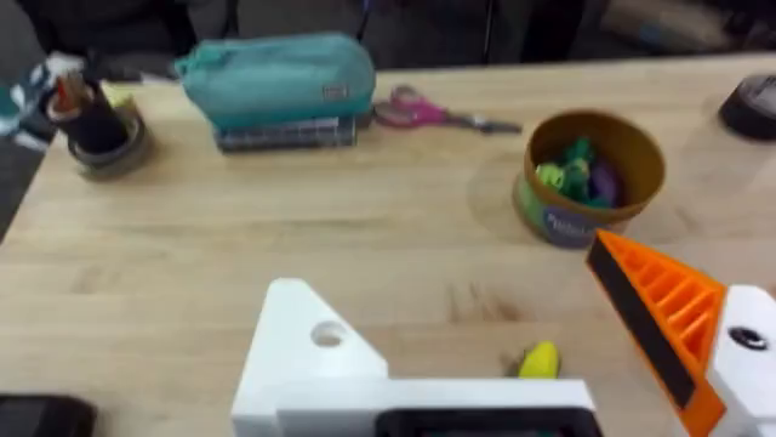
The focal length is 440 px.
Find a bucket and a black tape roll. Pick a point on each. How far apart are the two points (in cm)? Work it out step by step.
Bucket: at (564, 220), depth ≈ 45.2 cm
Black tape roll: at (747, 111), depth ≈ 56.1 cm
Difference in the image plane ≈ 31.0 cm
Depth difference = 56.1 - 45.2 = 10.9 cm
Total distance = √(difference in the image plane² + depth difference²) = √(31.0² + 10.9²) = 32.9 cm
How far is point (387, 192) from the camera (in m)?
0.56
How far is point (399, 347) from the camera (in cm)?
46.0
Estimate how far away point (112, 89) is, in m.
0.63
